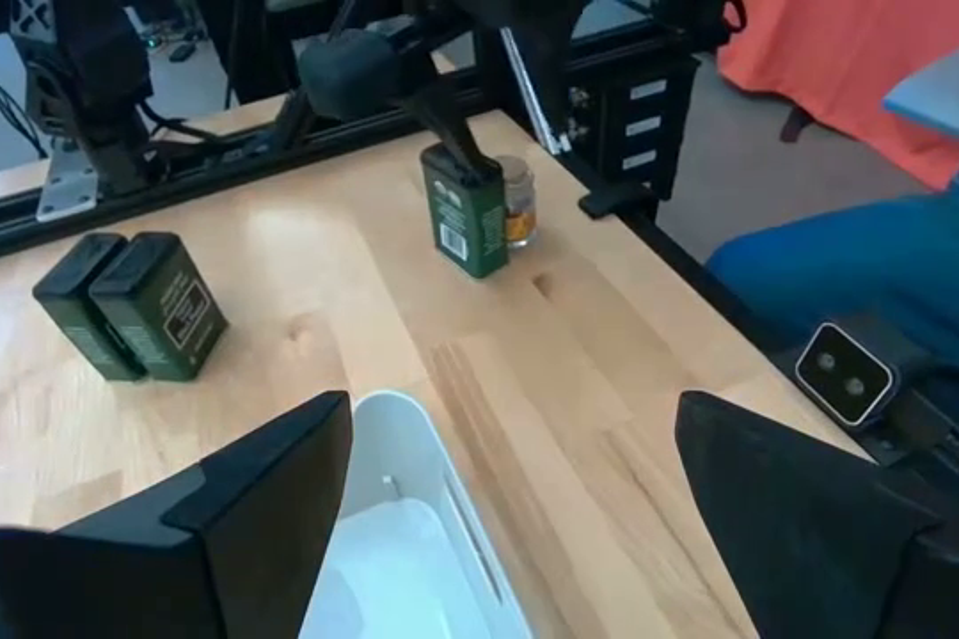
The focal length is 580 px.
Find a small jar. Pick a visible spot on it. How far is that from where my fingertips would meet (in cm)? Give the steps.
Where the fingertips would meet: at (512, 426), depth ≈ 11.0 cm
Small jar: at (515, 169), depth ≈ 40.1 cm
Ahead = object depth - fingertip depth = 40.1 - 11.0 = 29.1 cm
Right of the fingertips ≈ 2.9 cm
Down from the fingertips ≈ -12.8 cm
Total distance = √(ahead² + right² + down²) = √(29.1² + 2.9² + (-12.8)²) = 31.9 cm
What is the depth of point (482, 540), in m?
0.202
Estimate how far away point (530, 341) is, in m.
0.366
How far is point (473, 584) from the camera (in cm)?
25.6
